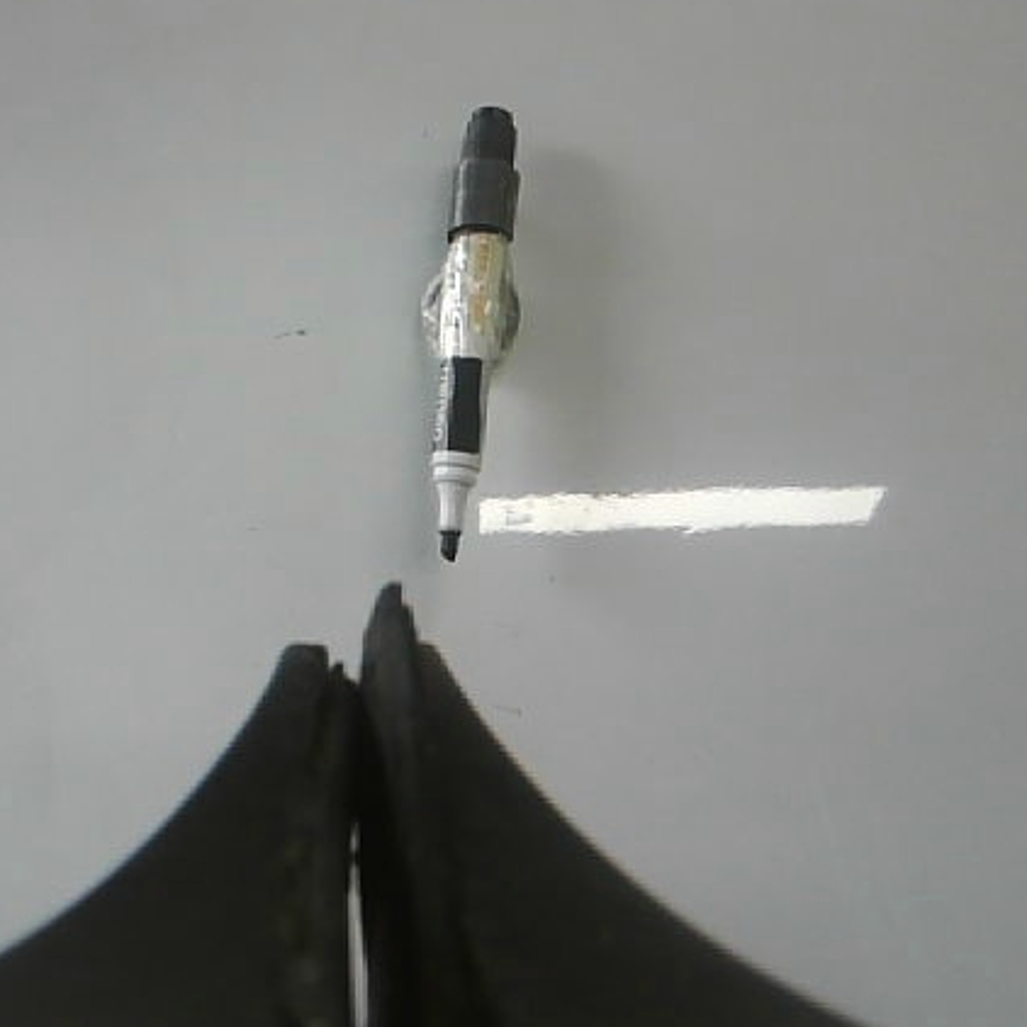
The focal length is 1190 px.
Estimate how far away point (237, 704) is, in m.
0.357
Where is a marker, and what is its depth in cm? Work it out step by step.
Location: (468, 305)
Edge pixels: (470, 118), (470, 490)
Span in the image = 490 - 118 = 372 px
Actual span ≈ 11.5 cm
Depth = focal length * actual span / span in the image = 1190 * 11.5 / 372 = 36.8 cm
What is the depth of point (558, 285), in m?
0.371
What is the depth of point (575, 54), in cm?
38.2
